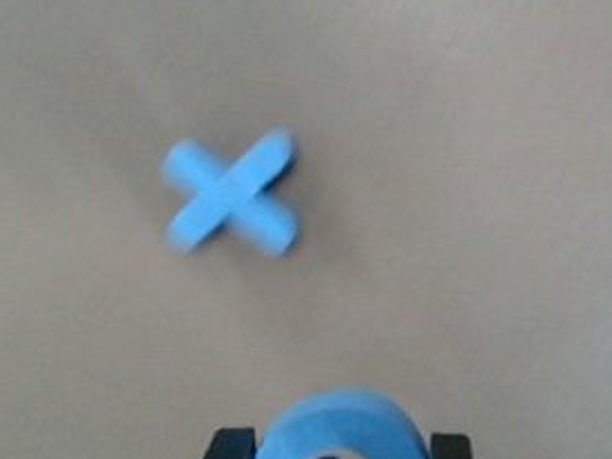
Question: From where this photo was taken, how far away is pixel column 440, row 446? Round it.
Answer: 15 centimeters

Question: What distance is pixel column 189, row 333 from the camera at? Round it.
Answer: 24 centimeters

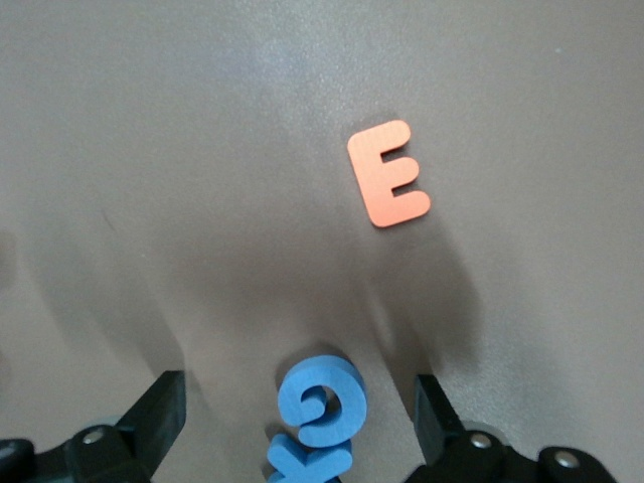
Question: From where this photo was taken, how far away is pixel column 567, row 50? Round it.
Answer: 12 centimeters

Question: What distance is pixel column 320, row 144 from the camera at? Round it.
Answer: 13 centimeters

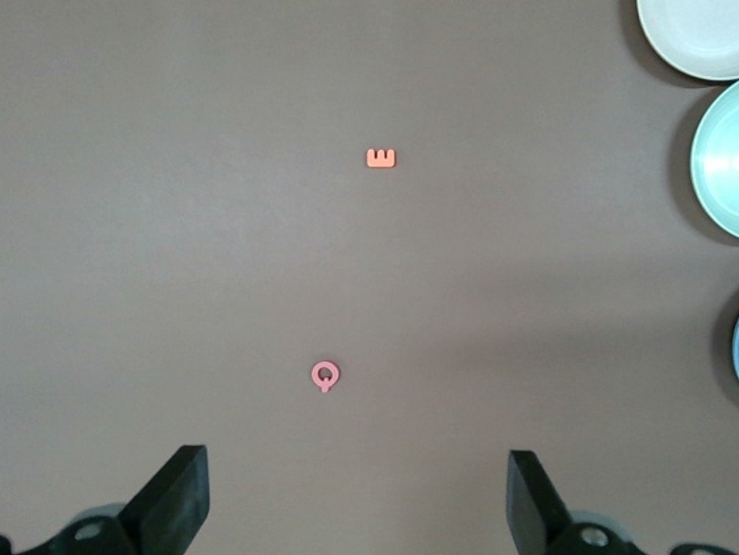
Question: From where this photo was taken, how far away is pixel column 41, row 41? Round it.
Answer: 62 centimeters

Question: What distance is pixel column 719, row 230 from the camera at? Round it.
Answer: 60 centimeters

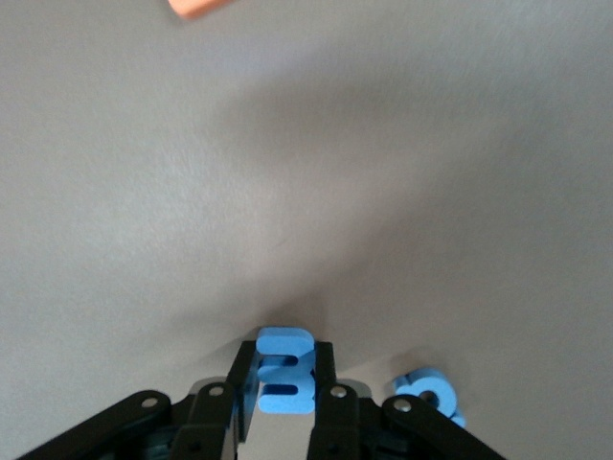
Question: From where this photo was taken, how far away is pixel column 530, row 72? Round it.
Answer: 14 centimeters

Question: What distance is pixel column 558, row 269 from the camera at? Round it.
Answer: 15 centimeters

